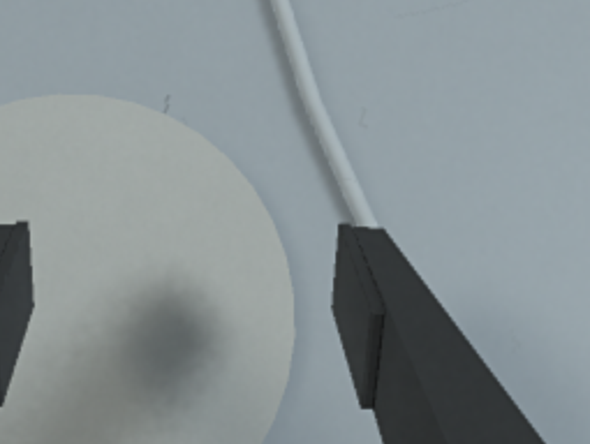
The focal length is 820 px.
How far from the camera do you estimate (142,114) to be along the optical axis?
16.9cm

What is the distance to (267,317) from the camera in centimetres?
16.5

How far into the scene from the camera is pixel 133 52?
175 millimetres

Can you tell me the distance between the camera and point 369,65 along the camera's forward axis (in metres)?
0.182

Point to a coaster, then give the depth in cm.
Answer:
(112, 327), 16.0 cm

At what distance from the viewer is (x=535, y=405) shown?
6.83 inches

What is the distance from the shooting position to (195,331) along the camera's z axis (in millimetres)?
162

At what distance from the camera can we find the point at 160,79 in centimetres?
17.5
